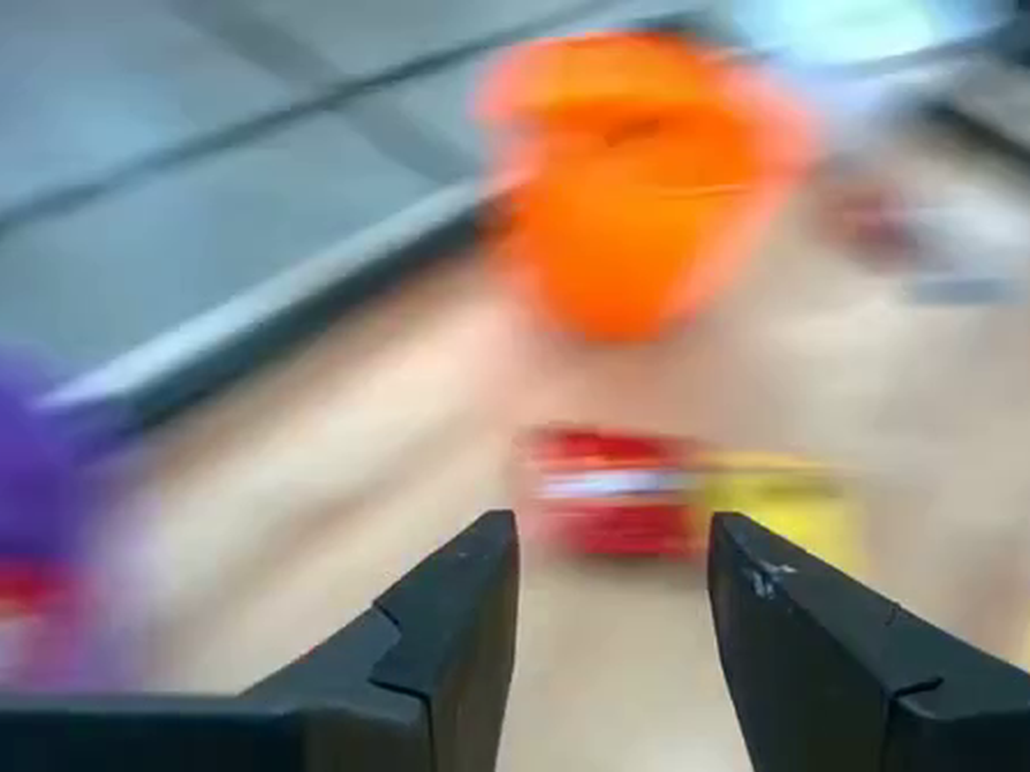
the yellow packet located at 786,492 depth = 36.6 cm
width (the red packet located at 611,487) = 7.7 cm
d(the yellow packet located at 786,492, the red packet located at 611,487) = 8.9 cm
